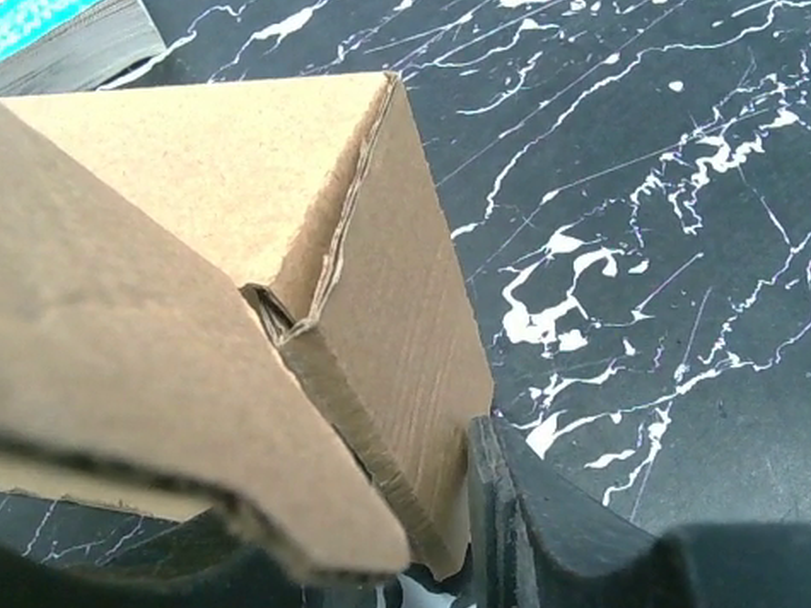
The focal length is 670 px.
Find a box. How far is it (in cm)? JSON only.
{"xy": [289, 180], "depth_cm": 9.1}
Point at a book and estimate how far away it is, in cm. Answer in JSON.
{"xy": [24, 16], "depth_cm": 28.7}
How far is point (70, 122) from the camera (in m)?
0.114
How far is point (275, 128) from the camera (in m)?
0.099
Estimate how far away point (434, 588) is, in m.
0.162
